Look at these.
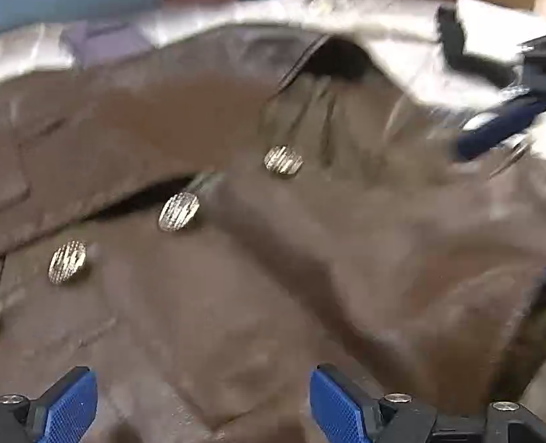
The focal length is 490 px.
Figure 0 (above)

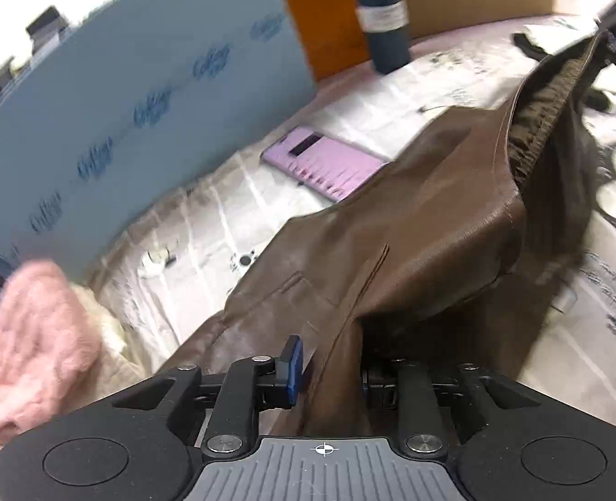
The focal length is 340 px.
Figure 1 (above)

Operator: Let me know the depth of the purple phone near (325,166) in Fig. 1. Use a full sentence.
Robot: Along the camera's viewing axis, the purple phone near (325,166) in Fig. 1 is 35.5 centimeters out.
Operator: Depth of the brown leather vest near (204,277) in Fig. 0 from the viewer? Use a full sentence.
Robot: Along the camera's viewing axis, the brown leather vest near (204,277) in Fig. 0 is 21.8 centimeters out.
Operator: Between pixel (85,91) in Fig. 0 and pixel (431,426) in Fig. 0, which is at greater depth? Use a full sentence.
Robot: Between pixel (431,426) in Fig. 0 and pixel (85,91) in Fig. 0, the one that lies farther from the camera is pixel (85,91) in Fig. 0.
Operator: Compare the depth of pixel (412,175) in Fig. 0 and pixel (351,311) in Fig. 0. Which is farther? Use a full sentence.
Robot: Of pixel (412,175) in Fig. 0 and pixel (351,311) in Fig. 0, the camera is farther from pixel (412,175) in Fig. 0.
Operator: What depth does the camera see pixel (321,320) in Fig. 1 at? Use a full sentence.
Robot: The camera is separated from pixel (321,320) in Fig. 1 by 25.5 centimeters.
